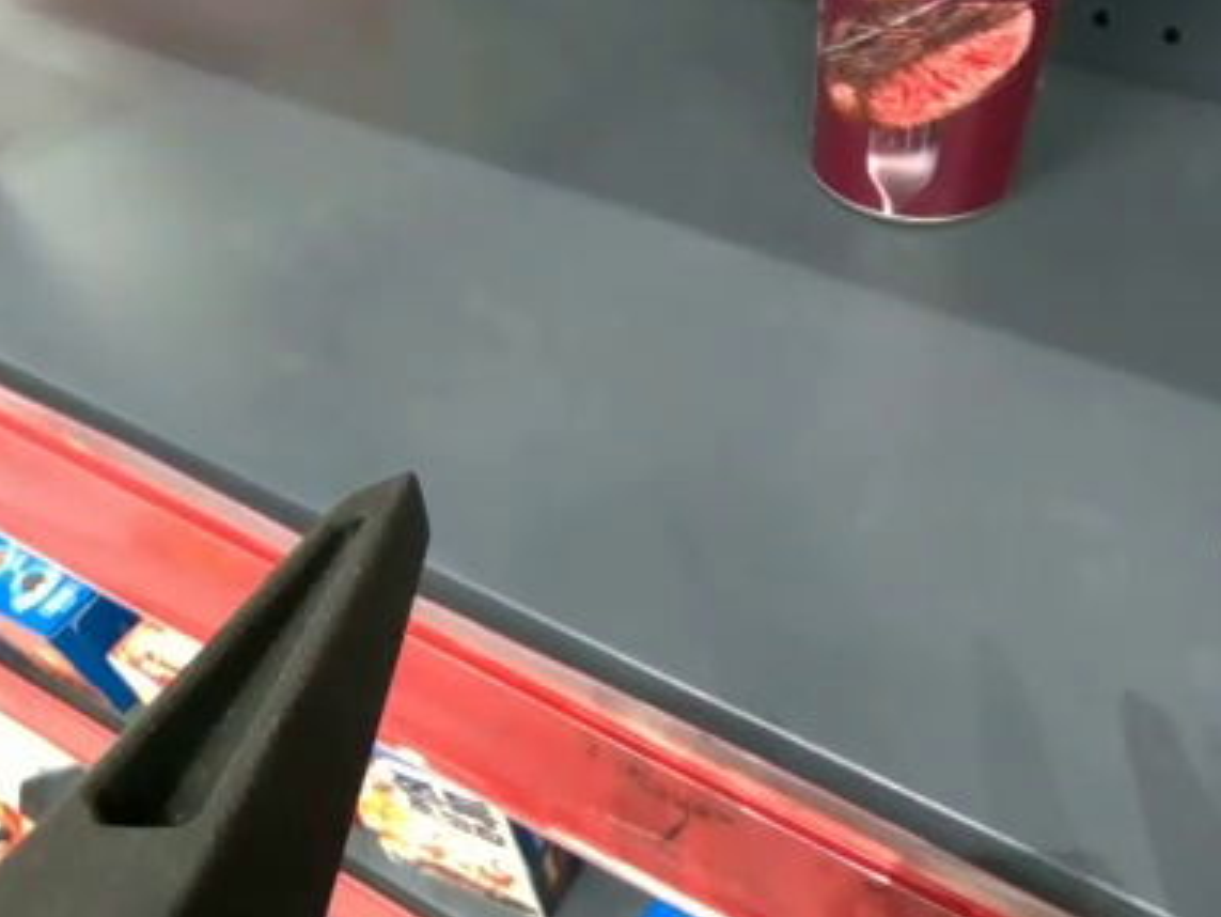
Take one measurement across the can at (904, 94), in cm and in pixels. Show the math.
Actual size ~ 5.9 cm
Edges: (815, 94), (1033, 94)
Size in pixels = 1033 - 815 = 218 px
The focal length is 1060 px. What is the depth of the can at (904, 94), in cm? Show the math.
Distance from the camera = focal length * actual size / size in pixels = 1060 * 5.9 / 218 = 28.7 cm
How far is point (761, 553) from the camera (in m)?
0.236
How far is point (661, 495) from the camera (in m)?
0.245
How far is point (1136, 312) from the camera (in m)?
0.290
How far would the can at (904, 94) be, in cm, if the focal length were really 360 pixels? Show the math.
Distance from the camera = focal length * actual size / size in pixels = 360 * 5.9 / 218 = 9.7 cm
